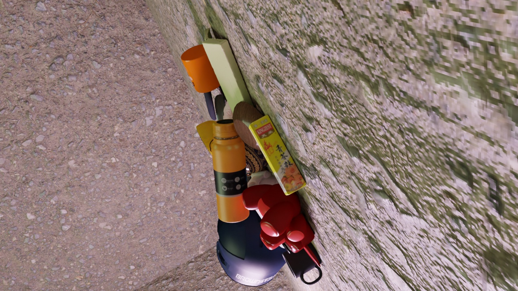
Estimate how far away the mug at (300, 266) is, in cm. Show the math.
Opposite edges: (288, 250), (306, 284)
Real size ≈ 10.0 cm
Apparent size = √((306 - 288)² + (284 - 250)²) = 38 px
Focal length ≈ 370 px
Depth = focal length × real size / apparent size = 370 × 10.0 / 38 = 97.4 cm
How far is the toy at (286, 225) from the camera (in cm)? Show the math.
Opposite edges: (276, 184), (317, 265)
Real size ≈ 20.4 cm
Apparent size = √((317 - 276)² + (265 - 184)²) = 91 px
Depth = focal length × real size / apparent size = 370 × 20.4 / 91 = 82.9 cm
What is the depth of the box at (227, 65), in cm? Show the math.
Opposite edges: (208, 28), (240, 102)
Real size ≈ 16.8 cm
Apparent size = √((240 - 208)² + (102 - 28)²) = 81 px
Depth = focal length × real size / apparent size = 370 × 16.8 / 81 = 76.7 cm
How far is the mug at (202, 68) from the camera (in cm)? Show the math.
Opposite edges: (190, 47), (209, 92)
Real size ≈ 12.4 cm
Apparent size = √((209 - 190)² + (92 - 47)²) = 49 px
Depth = focal length × real size / apparent size = 370 × 12.4 / 49 = 93.6 cm
